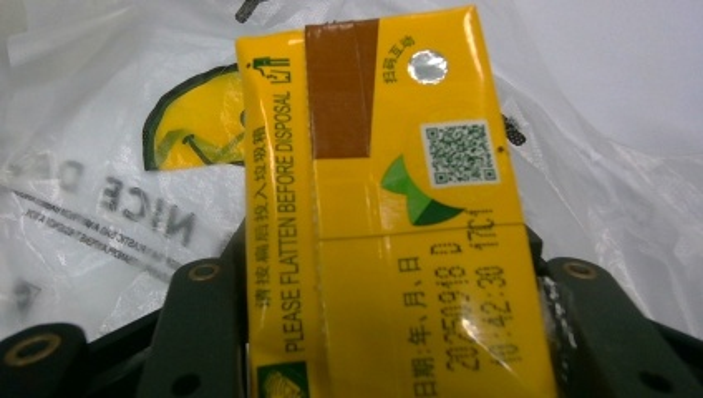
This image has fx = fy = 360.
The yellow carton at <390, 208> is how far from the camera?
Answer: 2.6 inches.
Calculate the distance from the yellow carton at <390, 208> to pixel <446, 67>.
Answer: 1.2 inches.
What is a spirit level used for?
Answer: It is used to check whether a surface is perfectly horizontal or vertical.
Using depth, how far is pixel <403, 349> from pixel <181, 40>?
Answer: 7.4 inches.
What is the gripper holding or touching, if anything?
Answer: A yellow drink carton
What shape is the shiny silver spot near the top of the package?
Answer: It is round.
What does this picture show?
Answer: A yellow drink carton with printed text and a QR code sits between dark gripper fingers, with a crinkled, see-through plastic bag behind it.
